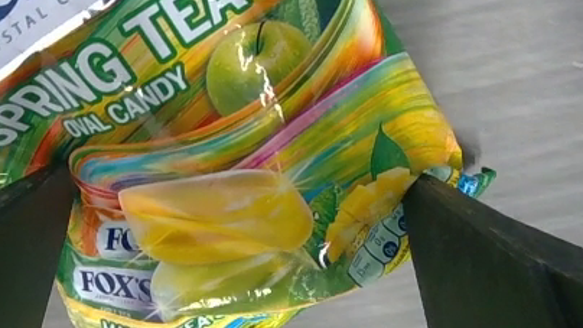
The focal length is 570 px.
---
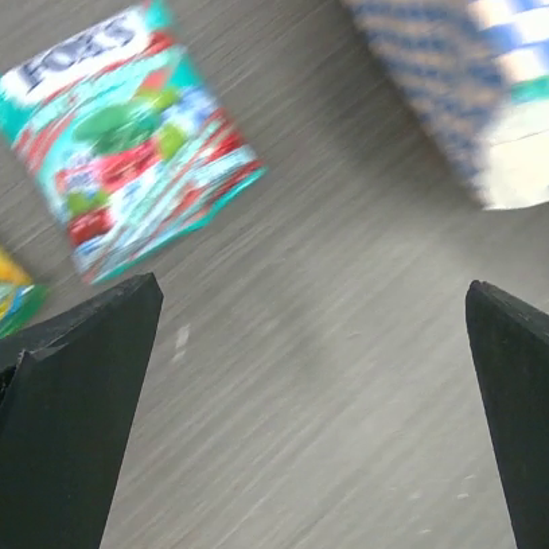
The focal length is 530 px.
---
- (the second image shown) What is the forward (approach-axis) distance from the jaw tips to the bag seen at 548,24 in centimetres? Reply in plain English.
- The remaining forward travel before the fingers are even with the bag seen at 548,24 is 9.1 cm.
